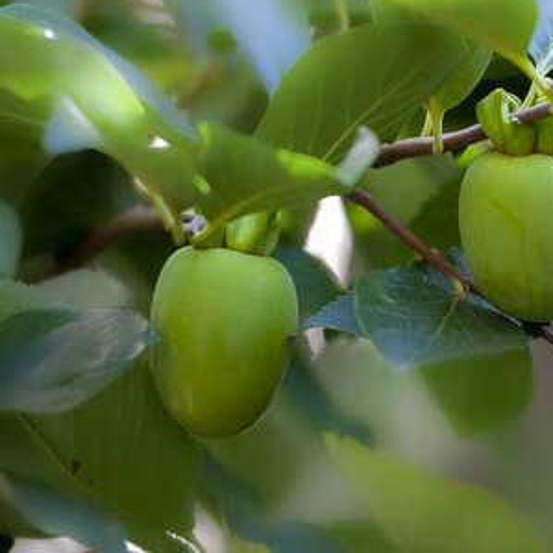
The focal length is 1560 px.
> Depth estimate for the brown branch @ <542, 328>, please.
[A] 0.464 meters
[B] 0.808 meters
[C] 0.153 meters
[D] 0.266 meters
[A]
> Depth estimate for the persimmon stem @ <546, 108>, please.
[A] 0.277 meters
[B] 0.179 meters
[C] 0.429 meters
[C]
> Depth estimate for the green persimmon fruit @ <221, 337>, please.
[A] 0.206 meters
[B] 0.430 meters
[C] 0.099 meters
[B]
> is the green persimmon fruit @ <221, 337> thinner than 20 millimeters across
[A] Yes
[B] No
[B]
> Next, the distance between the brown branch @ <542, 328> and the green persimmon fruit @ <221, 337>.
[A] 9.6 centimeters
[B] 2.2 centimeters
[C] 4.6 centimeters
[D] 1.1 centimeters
[A]
